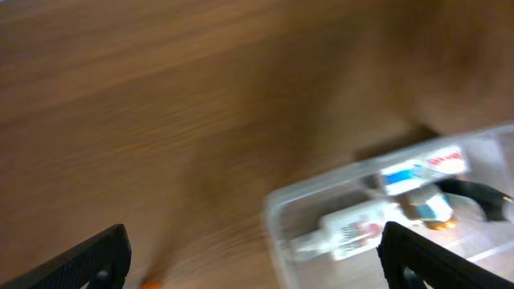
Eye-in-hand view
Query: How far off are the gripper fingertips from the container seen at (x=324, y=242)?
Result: 0.275 meters
